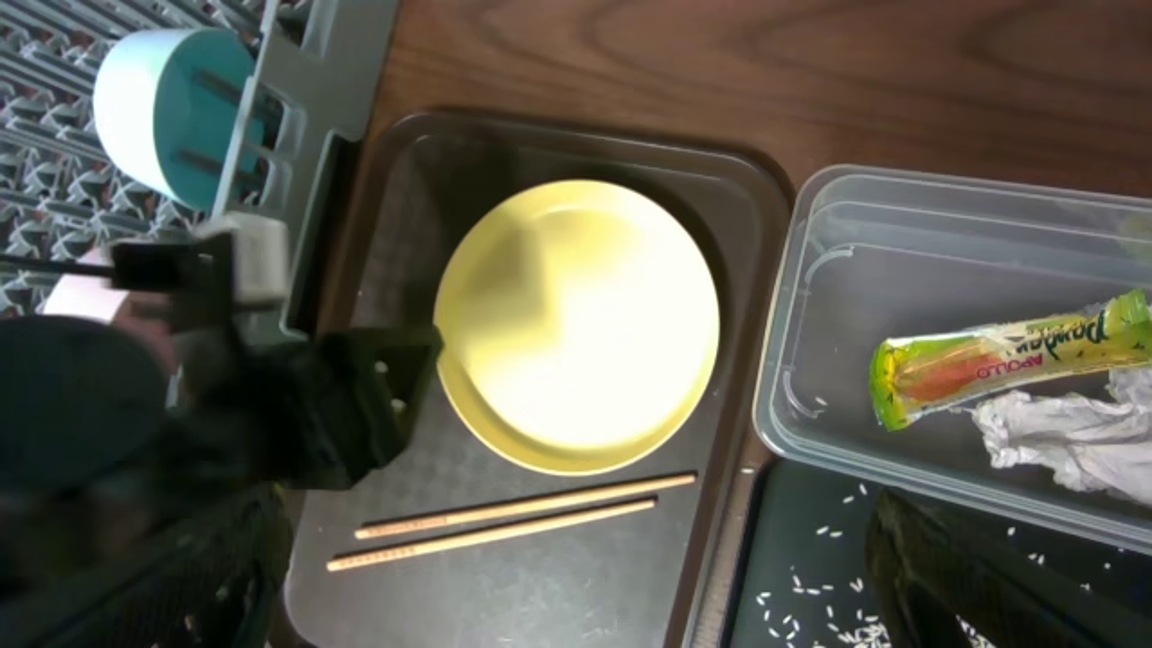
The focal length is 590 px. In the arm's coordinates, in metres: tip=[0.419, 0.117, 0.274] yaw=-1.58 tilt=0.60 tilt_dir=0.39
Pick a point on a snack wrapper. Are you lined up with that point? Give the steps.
Snack wrapper: at (933, 369)
Going straight down, the gripper lands at: (691, 431)
Offset right in the image ≈ 0.129 m
Offset up in the image ≈ 0.036 m
Image right, in the arm's axes = (cos(yaw), sin(yaw)) = (cos(-1.58), sin(-1.58)) = (-0.009, -1.000)
Image up, in the arm's axes = (-sin(yaw), cos(yaw)) = (1.000, -0.009)
Move = offset right * image right + offset up * image up = 0.129 * (-0.009, -1.000) + 0.036 * (1.000, -0.009) = (0.035, -0.129) m
New position = tip + move = (0.419, 0.117) + (0.035, -0.129) = (0.454, -0.012) m
Distance to move = sqrt(0.035^2 + (-0.129)^2) = 0.134 m
Lined up (within 0.02 m)? 0.134 >= 0.02, so no
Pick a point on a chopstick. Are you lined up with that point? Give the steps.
Chopstick: at (589, 495)
Going straight down, the gripper lands at: (691, 431)
Offset right in the image ≈ -0.065 m
Offset up in the image ≈ -0.043 m
Image right, in the arm's axes = (cos(yaw), sin(yaw)) = (cos(-1.58), sin(-1.58)) = (-0.009, -1.000)
Image up, in the arm's axes = (-sin(yaw), cos(yaw)) = (1.000, -0.009)
Move = offset right * image right + offset up * image up = -0.065 * (-0.009, -1.000) + (-0.043) * (1.000, -0.009) = (-0.042, 0.065) m
New position = tip + move = (0.419, 0.117) + (-0.042, 0.065) = (0.377, 0.182) m
Distance to move = sqrt((-0.042)^2 + 0.065^2) = 0.077 m
Lined up (within 0.02 m)? 0.077 >= 0.02, so no
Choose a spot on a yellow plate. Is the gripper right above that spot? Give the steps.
Yellow plate: at (578, 308)
Going straight down, the gripper lands at: (691, 431)
Offset right in the image ≈ -0.072 m
Offset up in the image ≈ 0.079 m
Image right, in the arm's axes = (cos(yaw), sin(yaw)) = (cos(-1.58), sin(-1.58)) = (-0.009, -1.000)
Image up, in the arm's axes = (-sin(yaw), cos(yaw)) = (1.000, -0.009)
Move = offset right * image right + offset up * image up = -0.072 * (-0.009, -1.000) + 0.079 * (1.000, -0.009) = (0.080, 0.071) m
New position = tip + move = (0.419, 0.117) + (0.080, 0.071) = (0.499, 0.188) m
Distance to move = sqrt(0.080^2 + 0.071^2) = 0.107 m
Lined up (within 0.02 m)? 0.107 >= 0.02, so no
